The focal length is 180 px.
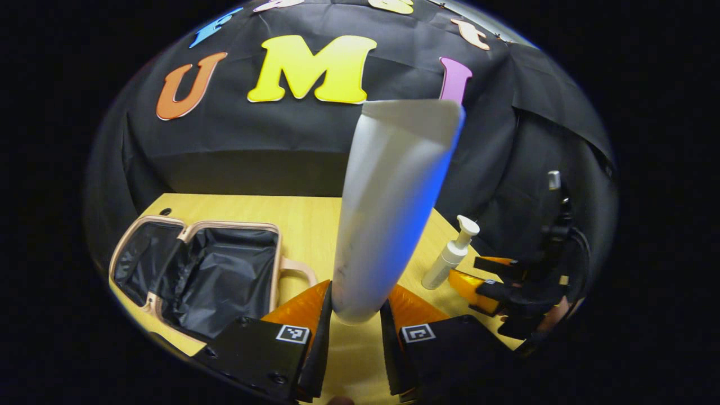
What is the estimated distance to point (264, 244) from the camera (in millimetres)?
312

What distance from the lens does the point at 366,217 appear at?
0.064 meters

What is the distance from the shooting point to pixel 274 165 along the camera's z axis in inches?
18.41

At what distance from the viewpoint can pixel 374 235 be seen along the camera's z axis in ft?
0.207

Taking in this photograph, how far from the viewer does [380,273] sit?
0.231ft

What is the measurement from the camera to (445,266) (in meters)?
0.267

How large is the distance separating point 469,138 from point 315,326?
2.461ft

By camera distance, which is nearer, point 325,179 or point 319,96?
point 319,96

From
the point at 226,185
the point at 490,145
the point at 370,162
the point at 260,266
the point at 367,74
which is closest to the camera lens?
the point at 370,162

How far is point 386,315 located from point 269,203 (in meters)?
0.506

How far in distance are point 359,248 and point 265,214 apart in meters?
0.459

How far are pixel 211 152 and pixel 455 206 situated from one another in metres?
0.950

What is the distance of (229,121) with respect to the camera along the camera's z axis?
1.165 ft

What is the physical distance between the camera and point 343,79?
0.372 m

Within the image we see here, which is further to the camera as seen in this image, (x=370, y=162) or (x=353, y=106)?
(x=353, y=106)

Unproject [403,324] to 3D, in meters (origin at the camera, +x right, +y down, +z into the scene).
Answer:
(0.023, 0.071, 0.071)

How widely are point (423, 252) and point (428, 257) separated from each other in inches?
0.80

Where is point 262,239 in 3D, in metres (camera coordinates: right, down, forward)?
(-0.188, 0.078, 0.307)

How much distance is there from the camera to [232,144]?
1.297 feet

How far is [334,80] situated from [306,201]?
1.373 ft

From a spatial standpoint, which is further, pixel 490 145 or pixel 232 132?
pixel 490 145

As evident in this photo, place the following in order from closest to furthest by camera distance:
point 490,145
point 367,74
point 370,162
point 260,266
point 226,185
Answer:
point 370,162 → point 260,266 → point 367,74 → point 226,185 → point 490,145

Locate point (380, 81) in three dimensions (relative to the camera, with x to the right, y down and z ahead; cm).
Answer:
(6.1, -39.9, 39.3)
